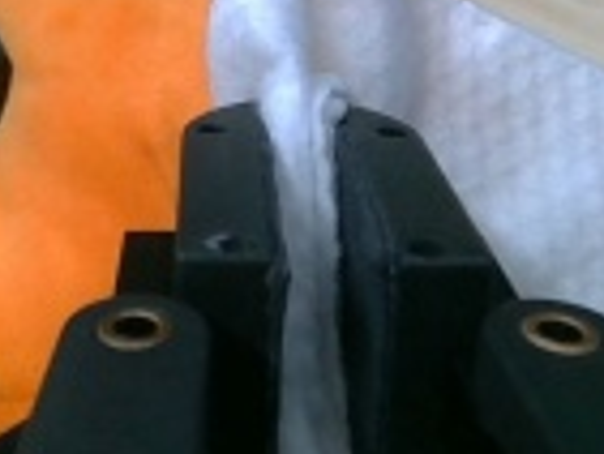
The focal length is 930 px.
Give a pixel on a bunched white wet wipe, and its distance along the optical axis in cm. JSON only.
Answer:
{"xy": [559, 164], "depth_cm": 14.0}

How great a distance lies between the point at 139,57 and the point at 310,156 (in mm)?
37

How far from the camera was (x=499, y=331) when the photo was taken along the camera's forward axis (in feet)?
0.232

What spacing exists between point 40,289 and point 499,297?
0.056 meters

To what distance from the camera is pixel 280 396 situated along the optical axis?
8.4 centimetres

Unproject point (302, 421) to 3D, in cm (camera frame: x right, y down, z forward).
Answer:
(0.0, 1.8, 9.2)

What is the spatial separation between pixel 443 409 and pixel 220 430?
0.060 feet

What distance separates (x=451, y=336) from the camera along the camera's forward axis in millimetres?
78

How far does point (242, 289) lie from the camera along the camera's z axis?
7.5 cm

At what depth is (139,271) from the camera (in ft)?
0.292

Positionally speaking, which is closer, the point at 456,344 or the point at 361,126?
the point at 456,344

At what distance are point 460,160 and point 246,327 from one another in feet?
0.237

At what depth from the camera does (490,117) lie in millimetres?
142

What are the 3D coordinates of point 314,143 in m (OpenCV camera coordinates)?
(0.001, -0.009, 0.101)

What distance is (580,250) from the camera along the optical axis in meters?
0.139

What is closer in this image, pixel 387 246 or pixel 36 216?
pixel 387 246

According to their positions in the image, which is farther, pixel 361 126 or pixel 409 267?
pixel 361 126

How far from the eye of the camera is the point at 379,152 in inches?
3.70
